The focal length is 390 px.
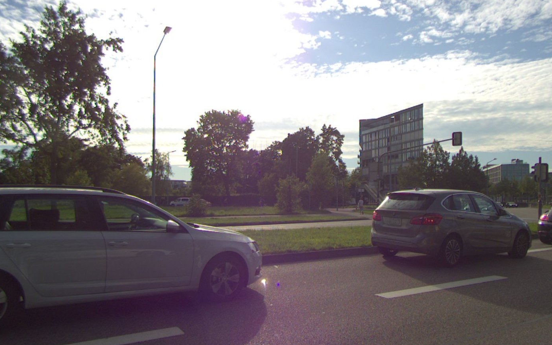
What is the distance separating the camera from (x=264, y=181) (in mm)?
75856

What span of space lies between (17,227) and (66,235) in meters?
0.75

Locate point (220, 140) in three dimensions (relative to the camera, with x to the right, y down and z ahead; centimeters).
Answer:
(-1127, -612, 7801)

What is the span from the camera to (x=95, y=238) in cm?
429

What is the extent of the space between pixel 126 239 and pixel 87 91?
1702 centimetres

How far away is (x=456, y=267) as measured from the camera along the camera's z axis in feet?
25.6

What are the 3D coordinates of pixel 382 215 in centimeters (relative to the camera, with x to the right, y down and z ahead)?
(226, 90, 837)

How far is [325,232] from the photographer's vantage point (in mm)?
11386

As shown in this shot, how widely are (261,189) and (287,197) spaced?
38.9 m

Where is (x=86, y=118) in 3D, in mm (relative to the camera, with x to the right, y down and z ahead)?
(-10592, -2879, 21471)

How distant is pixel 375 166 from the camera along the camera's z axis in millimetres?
34683

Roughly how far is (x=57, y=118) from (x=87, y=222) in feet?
58.1

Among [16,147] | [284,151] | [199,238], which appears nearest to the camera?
[199,238]

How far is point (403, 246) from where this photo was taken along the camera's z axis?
801 cm

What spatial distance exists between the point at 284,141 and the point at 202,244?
7535cm

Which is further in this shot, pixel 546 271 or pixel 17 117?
pixel 17 117

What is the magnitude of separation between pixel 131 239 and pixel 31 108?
62.5 feet

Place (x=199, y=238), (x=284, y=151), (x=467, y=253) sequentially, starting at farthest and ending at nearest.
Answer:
(x=284, y=151) > (x=467, y=253) > (x=199, y=238)

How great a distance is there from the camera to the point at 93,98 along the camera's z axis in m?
20.0

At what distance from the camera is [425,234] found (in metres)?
7.84

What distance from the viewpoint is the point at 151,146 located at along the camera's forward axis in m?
22.3

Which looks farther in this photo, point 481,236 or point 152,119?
point 152,119
